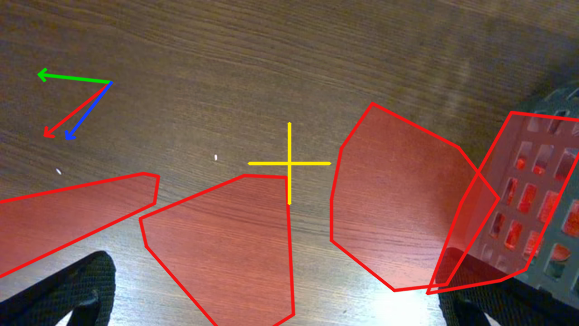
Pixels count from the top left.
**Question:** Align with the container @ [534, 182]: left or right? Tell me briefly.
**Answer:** That's right.

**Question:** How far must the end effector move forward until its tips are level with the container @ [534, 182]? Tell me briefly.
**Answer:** 16.3 centimetres or so.

